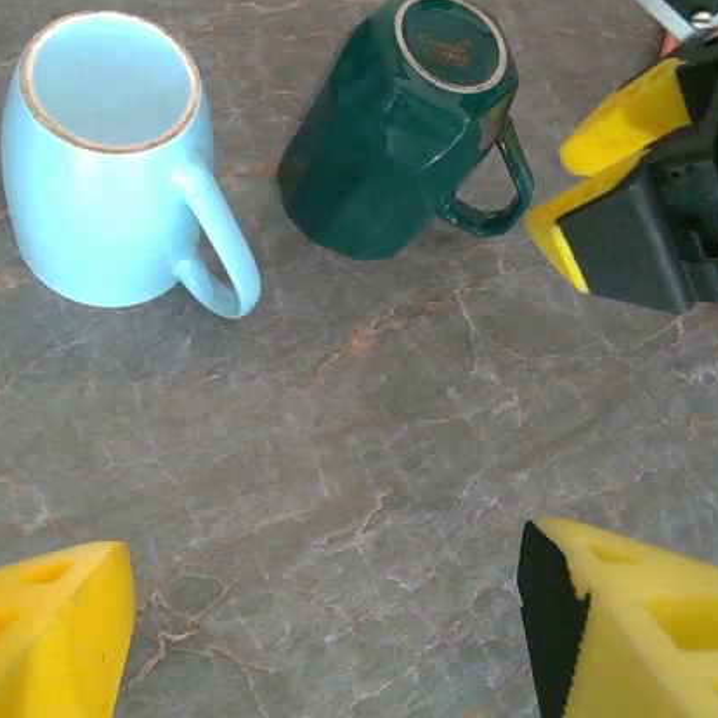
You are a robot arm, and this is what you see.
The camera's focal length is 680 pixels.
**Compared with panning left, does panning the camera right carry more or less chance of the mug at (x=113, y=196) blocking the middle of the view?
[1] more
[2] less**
2

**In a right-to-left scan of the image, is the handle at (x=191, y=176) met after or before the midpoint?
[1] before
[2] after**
2

